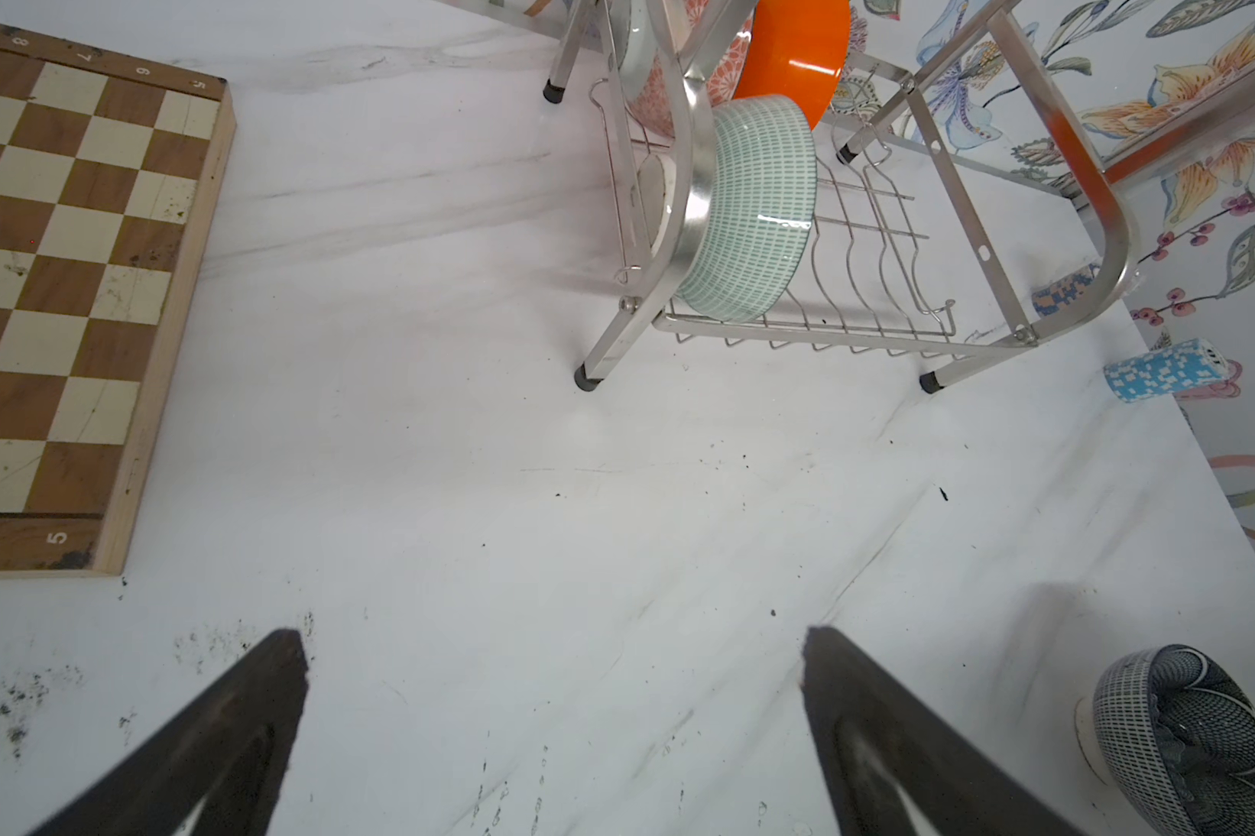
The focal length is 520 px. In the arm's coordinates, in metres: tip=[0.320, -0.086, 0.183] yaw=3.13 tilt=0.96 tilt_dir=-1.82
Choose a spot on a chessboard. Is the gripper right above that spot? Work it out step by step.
Chessboard: pixel (25, 197)
Going straight down, the gripper lands at: (440, 645)
Gap right in the picture ≈ -0.203 m
Gap up in the picture ≈ 0.170 m
Picture right, in the arm's axes = (cos(yaw), sin(yaw)) = (cos(3.13), sin(3.13)) = (-1.000, 0.012)
Picture up, in the arm's axes = (-sin(yaw), cos(yaw)) = (-0.012, -1.000)
Move = gap right × picture right + gap up × picture up = -0.203 × (-1.000, 0.012) + 0.170 × (-0.012, -1.000) = (0.201, -0.172) m
Target = tip + move = (0.320, -0.086) + (0.201, -0.172) = (0.521, -0.258) m
Distance to move = √(0.201² + (-0.172)²) = 0.265 m
Lined up (within 0.02 m)? 0.265 ≥ 0.02, so no
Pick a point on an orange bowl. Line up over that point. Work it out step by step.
Orange bowl: pixel (800, 28)
Going straight down, the gripper lands at: (440, 645)
Gap right in the picture ≈ 0.162 m
Gap up in the picture ≈ 0.300 m
Picture right, in the arm's axes = (cos(yaw), sin(yaw)) = (cos(3.13), sin(3.13)) = (-1.000, 0.012)
Picture up, in the arm's axes = (-sin(yaw), cos(yaw)) = (-0.012, -1.000)
Move = gap right × picture right + gap up × picture up = 0.162 × (-1.000, 0.012) + 0.300 × (-0.012, -1.000) = (-0.166, -0.298) m
Target = tip + move = (0.320, -0.086) + (-0.166, -0.298) = (0.154, -0.384) m
Distance to move = √((-0.166)² + (-0.298)²) = 0.341 m
Already lined up (within 0.02 m)? 0.341 ≥ 0.02, so no
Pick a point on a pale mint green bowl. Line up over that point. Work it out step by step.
Pale mint green bowl: pixel (759, 222)
Going straight down, the gripper lands at: (440, 645)
Gap right in the picture ≈ 0.116 m
Gap up in the picture ≈ 0.165 m
Picture right, in the arm's axes = (cos(yaw), sin(yaw)) = (cos(3.13), sin(3.13)) = (-1.000, 0.012)
Picture up, in the arm's axes = (-sin(yaw), cos(yaw)) = (-0.012, -1.000)
Move = gap right × picture right + gap up × picture up = 0.116 × (-1.000, 0.012) + 0.165 × (-0.012, -1.000) = (-0.118, -0.164) m
Target = tip + move = (0.320, -0.086) + (-0.118, -0.164) = (0.202, -0.250) m
Distance to move = √((-0.118)² + (-0.164)²) = 0.202 m
Already lined up (within 0.02 m)? 0.202 ≥ 0.02, so no
